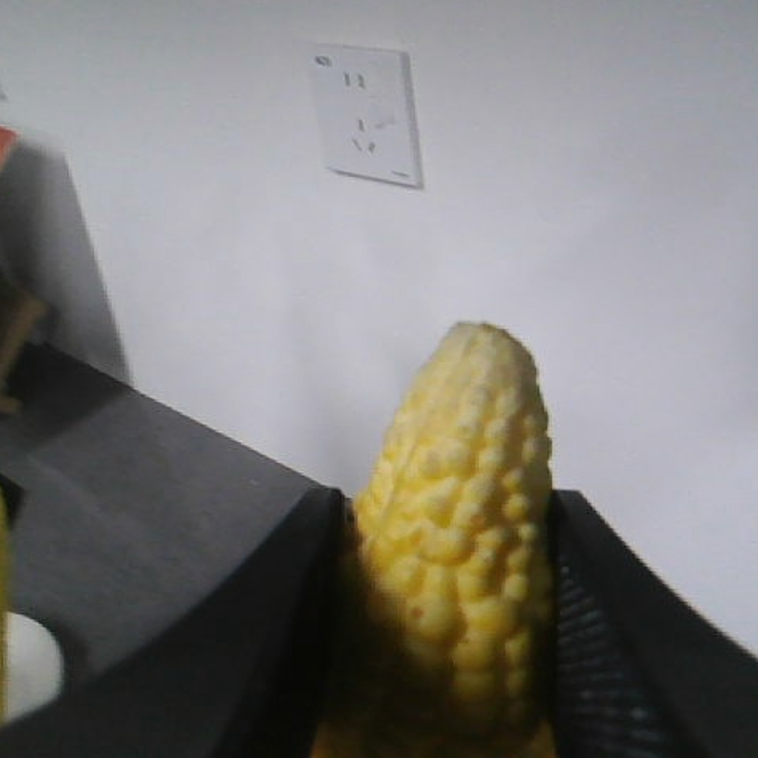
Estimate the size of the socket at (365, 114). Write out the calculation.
Real size ≈ 9.2 cm
Opposite edges: (357, 46), (373, 180)
Size in pixels = √((373 - 357)² + (180 - 46)²) = 135 px
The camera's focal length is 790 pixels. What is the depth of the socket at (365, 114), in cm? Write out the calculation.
Depth = focal length × real size / size in pixels = 790 × 9.2 / 135 = 53.8 cm
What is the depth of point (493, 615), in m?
0.082
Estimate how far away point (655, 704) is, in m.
0.067
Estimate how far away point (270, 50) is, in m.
0.580
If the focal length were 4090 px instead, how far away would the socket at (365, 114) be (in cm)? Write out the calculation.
Depth = focal length × real size / size in pixels = 4090 × 9.2 / 135 = 278.7 cm
